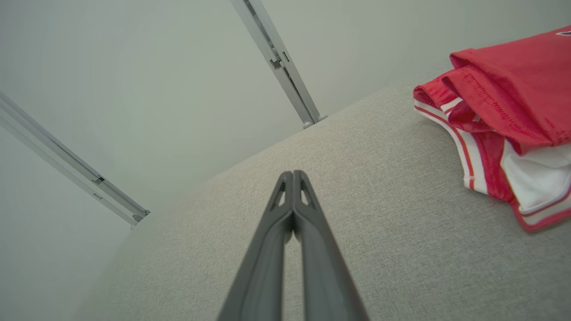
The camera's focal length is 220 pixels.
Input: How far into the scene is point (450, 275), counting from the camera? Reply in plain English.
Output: From the viewpoint of this photo, point (450, 275) is 17.4 centimetres away.
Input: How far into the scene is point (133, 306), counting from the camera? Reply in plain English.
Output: From the viewpoint of this photo, point (133, 306) is 35.4 centimetres away.
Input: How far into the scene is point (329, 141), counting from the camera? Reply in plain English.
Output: From the viewpoint of this photo, point (329, 141) is 40.5 centimetres away.
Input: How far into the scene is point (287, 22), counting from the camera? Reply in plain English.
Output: From the viewpoint of this photo, point (287, 22) is 70.0 centimetres away.
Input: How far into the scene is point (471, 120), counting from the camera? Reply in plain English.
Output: From the viewpoint of this photo, point (471, 120) is 21.9 centimetres away.
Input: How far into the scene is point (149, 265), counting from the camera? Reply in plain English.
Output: From the viewpoint of this photo, point (149, 265) is 41.8 centimetres away.
